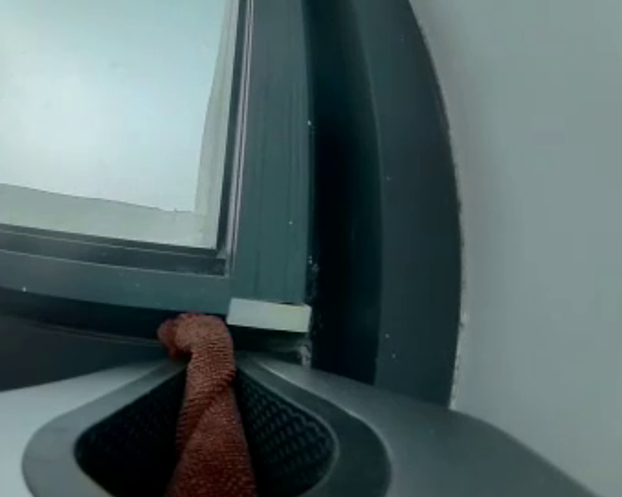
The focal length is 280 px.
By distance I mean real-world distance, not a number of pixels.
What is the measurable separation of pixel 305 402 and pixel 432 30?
0.174 meters

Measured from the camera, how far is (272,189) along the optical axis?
109 mm

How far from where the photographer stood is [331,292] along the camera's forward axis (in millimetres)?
114

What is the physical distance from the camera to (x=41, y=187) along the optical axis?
0.126m

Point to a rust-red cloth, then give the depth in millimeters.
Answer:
[197, 470], 79 millimeters

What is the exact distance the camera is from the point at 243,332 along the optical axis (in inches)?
4.10

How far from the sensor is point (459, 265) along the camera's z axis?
113 mm

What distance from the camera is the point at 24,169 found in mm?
120

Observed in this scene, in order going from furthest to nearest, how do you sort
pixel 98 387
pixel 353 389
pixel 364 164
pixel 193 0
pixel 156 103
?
pixel 193 0 > pixel 156 103 > pixel 364 164 > pixel 353 389 > pixel 98 387

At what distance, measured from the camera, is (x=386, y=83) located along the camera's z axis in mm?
111

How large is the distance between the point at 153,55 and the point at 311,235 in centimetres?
20.4

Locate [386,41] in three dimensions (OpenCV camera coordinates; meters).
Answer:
(0.042, -0.095, 0.117)

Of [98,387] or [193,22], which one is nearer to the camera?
[98,387]

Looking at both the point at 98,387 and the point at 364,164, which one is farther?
the point at 364,164

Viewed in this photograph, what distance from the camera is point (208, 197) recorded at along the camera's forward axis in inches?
7.06

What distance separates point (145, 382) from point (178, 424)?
0.028 m

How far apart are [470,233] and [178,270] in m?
0.120

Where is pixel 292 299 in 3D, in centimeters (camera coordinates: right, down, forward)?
(-0.7, 2.0, 10.8)
